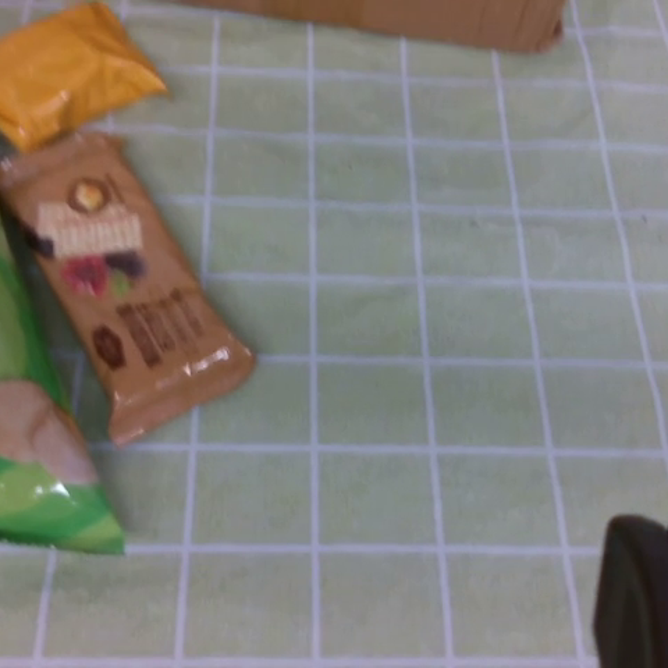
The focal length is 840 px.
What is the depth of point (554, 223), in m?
0.397
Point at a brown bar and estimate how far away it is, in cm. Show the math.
Location: (116, 285)
Opposite edges: (60, 301), (179, 246)
Apparent size = √((179 - 60)² + (301 - 246)²) = 131 px
Actual size ≈ 5.3 cm
Depth = focal length × actual size / apparent size = 840 × 5.3 / 131 = 34.0 cm
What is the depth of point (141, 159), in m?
0.392
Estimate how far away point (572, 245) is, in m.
0.392
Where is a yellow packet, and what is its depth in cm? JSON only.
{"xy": [54, 71], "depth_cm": 38.3}
